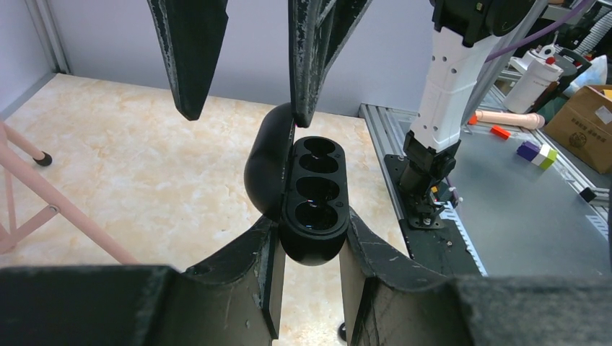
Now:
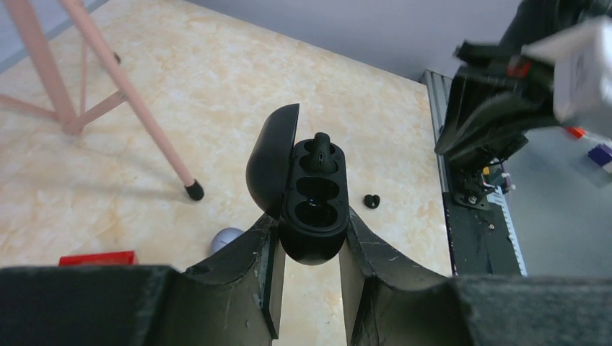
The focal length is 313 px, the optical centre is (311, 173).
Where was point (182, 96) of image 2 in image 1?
[124, 181]
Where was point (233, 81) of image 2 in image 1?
[176, 155]
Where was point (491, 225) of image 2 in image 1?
[449, 242]
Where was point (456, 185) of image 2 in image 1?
[409, 210]
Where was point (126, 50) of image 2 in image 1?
[57, 145]
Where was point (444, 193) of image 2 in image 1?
[400, 221]
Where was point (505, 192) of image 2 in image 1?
[455, 205]
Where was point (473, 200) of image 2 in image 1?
[427, 221]
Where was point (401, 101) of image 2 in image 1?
[344, 139]
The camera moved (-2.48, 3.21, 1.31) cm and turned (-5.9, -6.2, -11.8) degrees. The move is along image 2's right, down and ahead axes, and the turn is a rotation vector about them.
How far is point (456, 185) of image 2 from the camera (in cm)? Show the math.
Match in image 1: (409, 210)
Lens distortion: small
Without the rotation = (409, 210) rotated by (5.9, 6.2, 11.8) degrees = (439, 202)
Parallax in x = 439 − 456 = -17 px
Pixels from centre = 439 − 311 = 128 px
Depth = (focal length × move right − pixels from centre × move ahead) ÷ parallax = (313 × (-2.48) − 128 × 1.31) ÷ (-17) = (-776.24 − 167.68) ÷ (-17) = -943.92 ÷ (-17) = 55.5 cm
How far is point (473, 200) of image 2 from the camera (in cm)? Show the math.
Match in image 1: (427, 221)
Lens distortion: small
Without the rotation = (427, 221) rotated by (5.9, 6.2, 11.8) degrees = (455, 217)
Parallax in x = 455 − 473 = -18 px
Pixels from centre = 455 − 311 = 144 px
Depth = (focal length × move right − pixels from centre × move ahead) ÷ parallax = (313 × (-2.48) − 144 × 1.31) ÷ (-18) = (-776.24 − 188.64) ÷ (-18) = -964.88 ÷ (-18) = 53.6 cm
